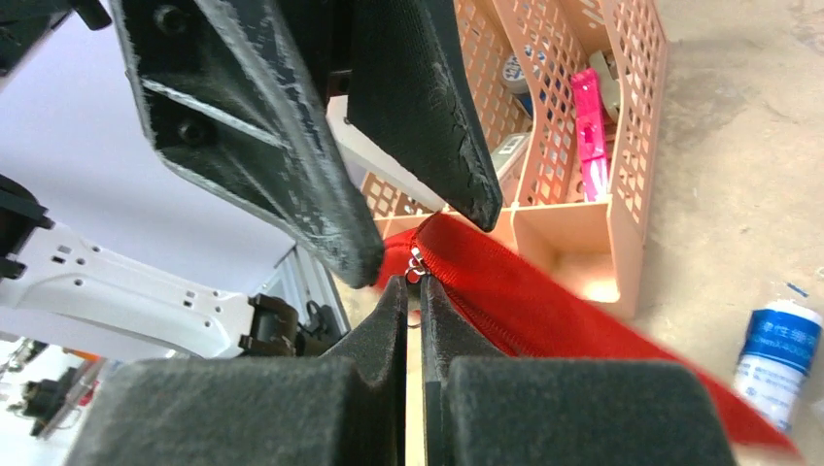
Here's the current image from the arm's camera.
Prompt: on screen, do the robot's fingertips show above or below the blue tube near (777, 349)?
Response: Above.

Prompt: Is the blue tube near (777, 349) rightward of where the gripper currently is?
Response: Yep.

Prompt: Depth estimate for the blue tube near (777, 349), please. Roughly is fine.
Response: 26 centimeters.

